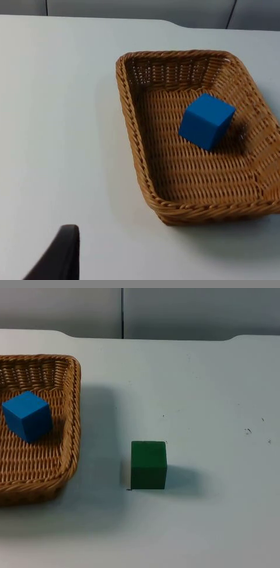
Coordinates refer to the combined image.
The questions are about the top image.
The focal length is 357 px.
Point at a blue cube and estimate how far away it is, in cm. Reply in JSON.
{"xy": [206, 121], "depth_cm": 48.1}
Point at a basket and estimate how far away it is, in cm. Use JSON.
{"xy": [132, 132], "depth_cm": 46.6}
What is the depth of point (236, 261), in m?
0.42
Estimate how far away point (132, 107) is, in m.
0.49
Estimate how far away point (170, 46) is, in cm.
70.4
